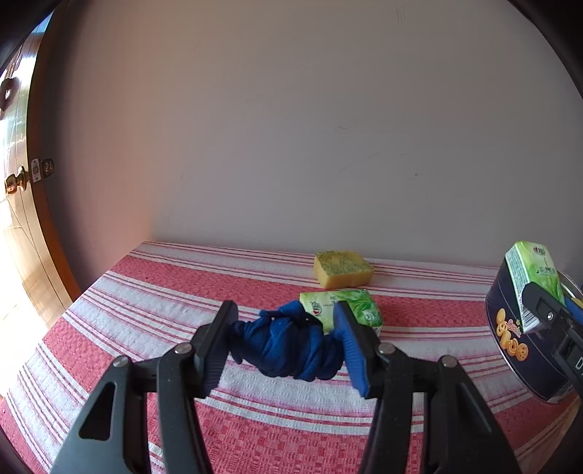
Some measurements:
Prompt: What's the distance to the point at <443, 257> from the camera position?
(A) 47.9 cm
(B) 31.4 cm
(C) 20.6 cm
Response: B

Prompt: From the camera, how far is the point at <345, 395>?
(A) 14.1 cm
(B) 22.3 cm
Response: A

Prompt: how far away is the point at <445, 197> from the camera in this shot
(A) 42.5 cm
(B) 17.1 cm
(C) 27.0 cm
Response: C

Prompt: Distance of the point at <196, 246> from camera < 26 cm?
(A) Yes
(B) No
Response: B

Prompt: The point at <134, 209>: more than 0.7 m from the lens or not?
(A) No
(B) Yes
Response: A

